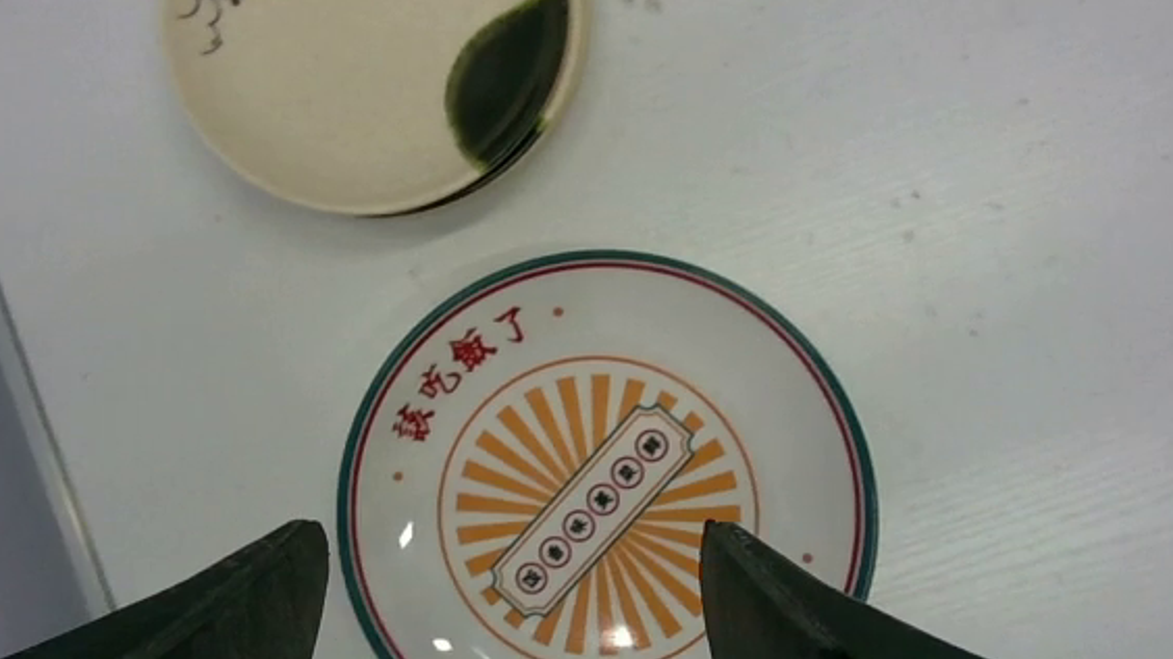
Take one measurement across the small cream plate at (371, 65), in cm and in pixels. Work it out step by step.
True size ~ 15.0 cm
Opposite edges: (175, 77), (579, 77)
Apparent size = 579 - 175 = 404 px
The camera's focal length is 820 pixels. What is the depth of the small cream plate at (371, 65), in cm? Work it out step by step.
Distance from the camera = focal length * true size / apparent size = 820 * 15.0 / 404 = 30.4 cm
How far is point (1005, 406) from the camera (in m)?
0.313
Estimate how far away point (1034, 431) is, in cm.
31.2
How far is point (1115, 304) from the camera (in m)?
0.306
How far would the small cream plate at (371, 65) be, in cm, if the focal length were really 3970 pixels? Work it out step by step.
Distance from the camera = focal length * true size / apparent size = 3970 * 15.0 / 404 = 147.4 cm
